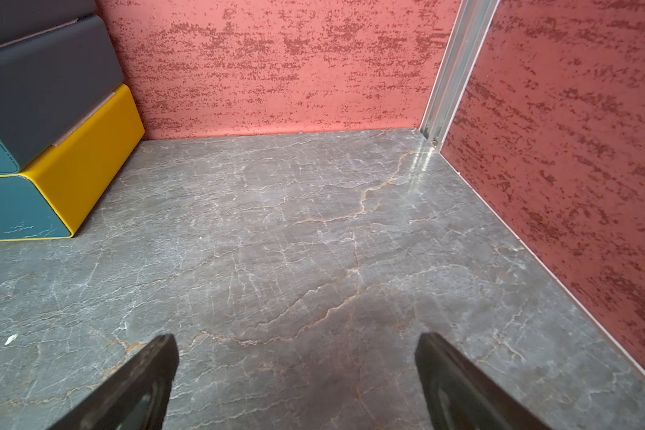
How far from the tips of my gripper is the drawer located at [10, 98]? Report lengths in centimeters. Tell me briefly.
approx 27.3 cm
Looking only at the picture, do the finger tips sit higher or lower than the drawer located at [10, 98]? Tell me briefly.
The finger tips are lower in the picture.
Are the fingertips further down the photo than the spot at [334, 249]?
yes
